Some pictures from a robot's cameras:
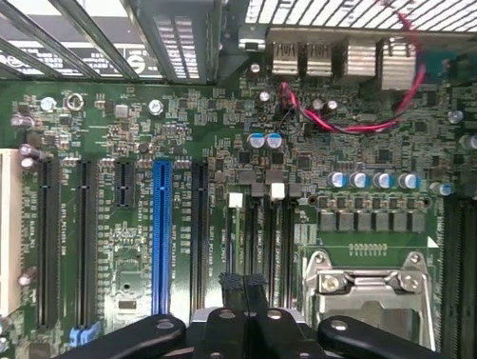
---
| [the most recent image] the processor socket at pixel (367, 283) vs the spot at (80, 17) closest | the spot at (80, 17) |
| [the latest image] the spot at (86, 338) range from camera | 19.5 centimetres |
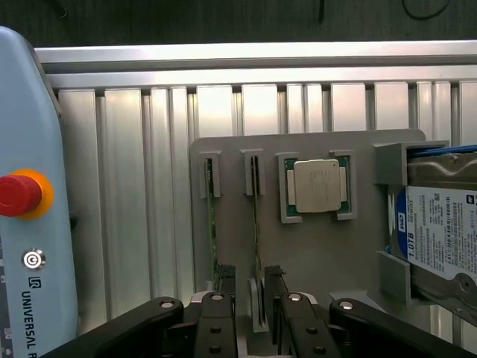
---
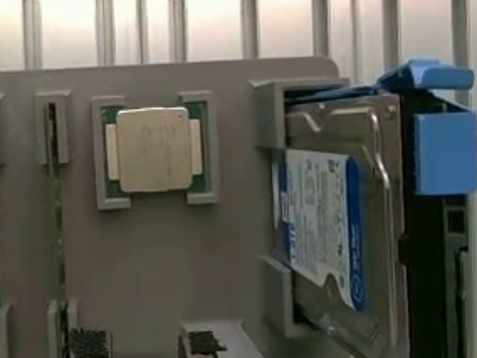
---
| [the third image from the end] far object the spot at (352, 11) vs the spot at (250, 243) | the spot at (250, 243) |
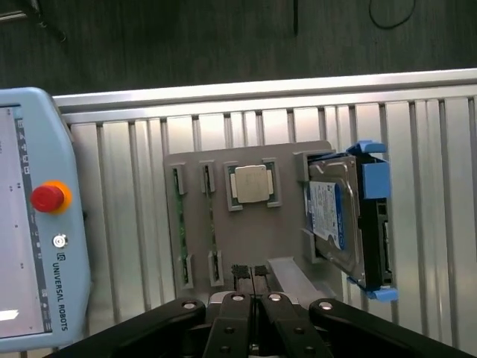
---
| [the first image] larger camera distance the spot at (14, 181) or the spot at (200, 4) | the spot at (14, 181) |
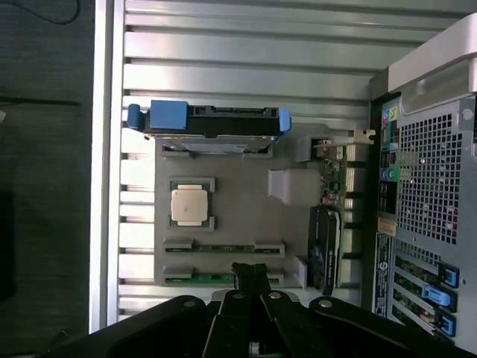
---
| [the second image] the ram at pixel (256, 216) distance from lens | 23.2 centimetres |
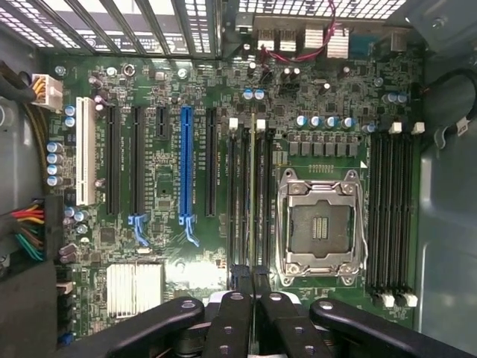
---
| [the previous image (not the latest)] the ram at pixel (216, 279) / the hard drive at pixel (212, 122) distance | 21.3 centimetres |
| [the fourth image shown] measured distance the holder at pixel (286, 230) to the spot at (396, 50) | 126.4 centimetres |
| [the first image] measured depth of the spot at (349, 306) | 20.9 centimetres |
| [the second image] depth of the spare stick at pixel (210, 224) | 23.1 centimetres |
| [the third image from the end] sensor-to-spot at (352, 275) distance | 23.9 centimetres |
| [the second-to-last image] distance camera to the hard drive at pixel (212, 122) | 21.7 centimetres |
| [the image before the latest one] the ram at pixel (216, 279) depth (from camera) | 35.5 centimetres |
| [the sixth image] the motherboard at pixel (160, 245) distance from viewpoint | 25.2 centimetres |
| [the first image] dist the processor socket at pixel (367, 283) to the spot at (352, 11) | 14.2 centimetres |
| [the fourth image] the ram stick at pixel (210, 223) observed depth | 36.1 centimetres |
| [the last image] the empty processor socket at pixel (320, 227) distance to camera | 25.6 centimetres |
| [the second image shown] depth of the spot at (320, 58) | 26.1 centimetres |
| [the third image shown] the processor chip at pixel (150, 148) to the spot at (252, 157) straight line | 5.9 centimetres |
